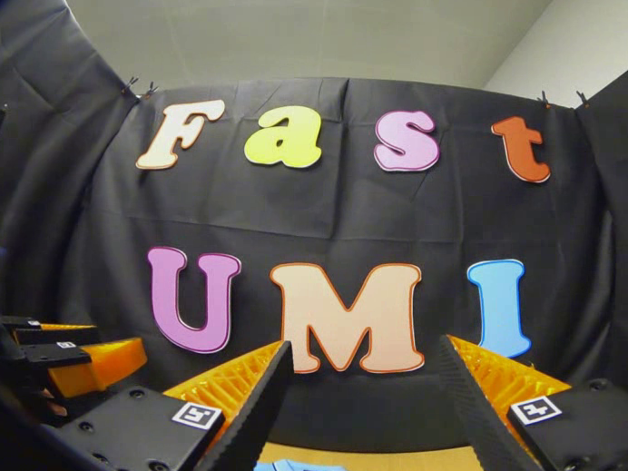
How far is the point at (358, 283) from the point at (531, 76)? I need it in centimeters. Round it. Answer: 223 centimetres
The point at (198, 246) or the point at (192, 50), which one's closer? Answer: The point at (198, 246)
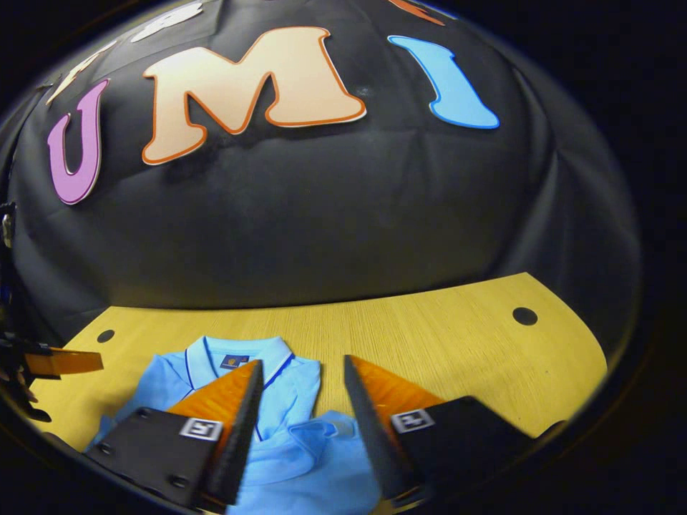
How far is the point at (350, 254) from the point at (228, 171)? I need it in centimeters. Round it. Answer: 24 centimetres
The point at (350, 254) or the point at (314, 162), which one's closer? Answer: The point at (314, 162)
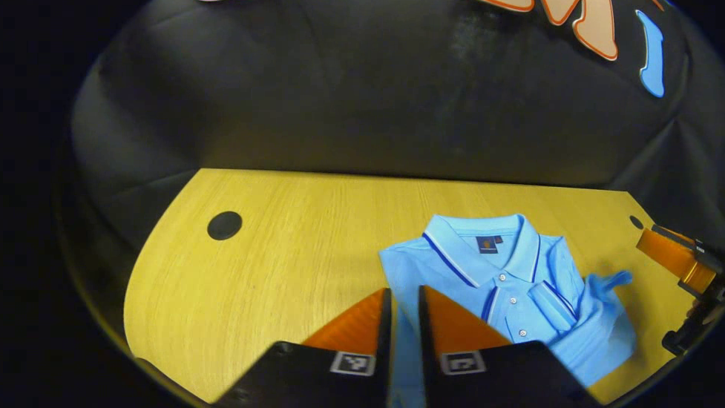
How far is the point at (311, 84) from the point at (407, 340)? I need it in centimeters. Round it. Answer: 32 centimetres
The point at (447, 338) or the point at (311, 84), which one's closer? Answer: The point at (447, 338)
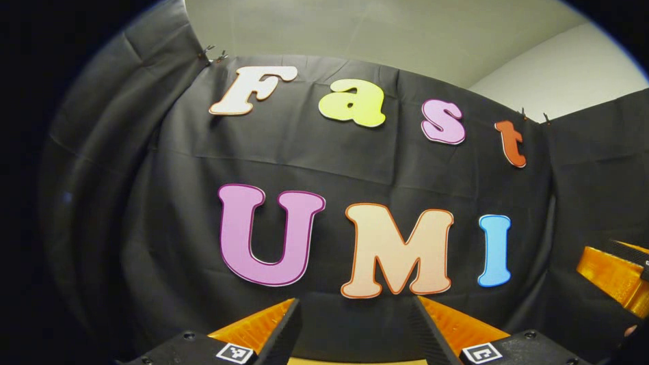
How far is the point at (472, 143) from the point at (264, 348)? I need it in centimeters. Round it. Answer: 91 centimetres
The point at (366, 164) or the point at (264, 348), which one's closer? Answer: The point at (264, 348)
